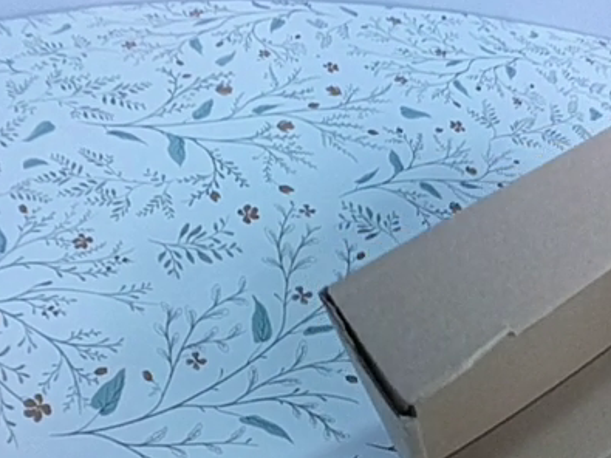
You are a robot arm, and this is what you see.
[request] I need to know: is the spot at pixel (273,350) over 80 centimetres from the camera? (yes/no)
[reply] no
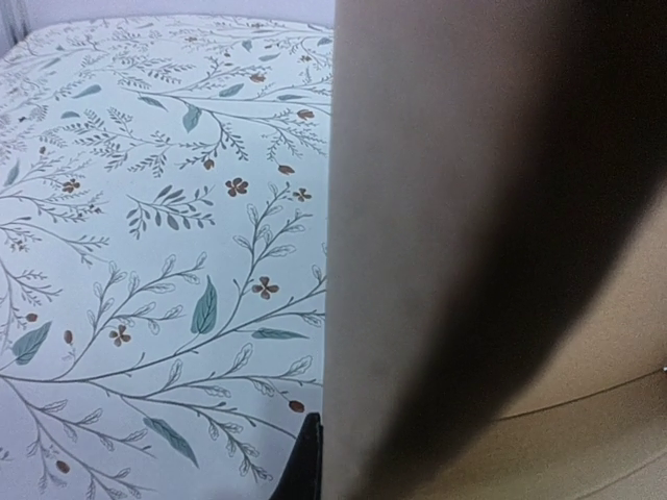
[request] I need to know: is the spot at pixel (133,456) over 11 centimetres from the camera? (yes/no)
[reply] yes
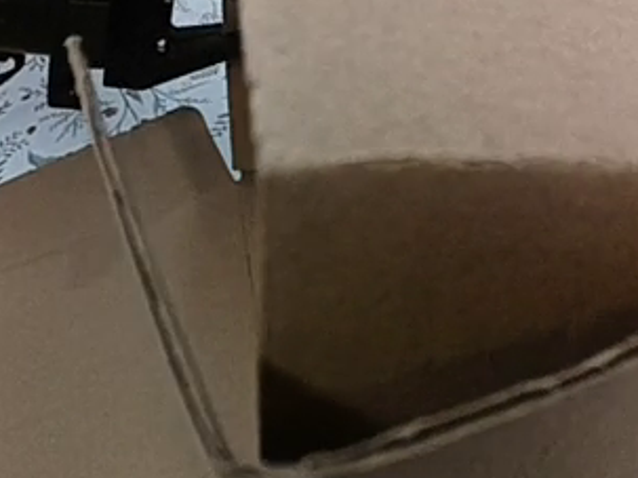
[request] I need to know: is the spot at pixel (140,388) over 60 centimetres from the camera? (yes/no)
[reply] no
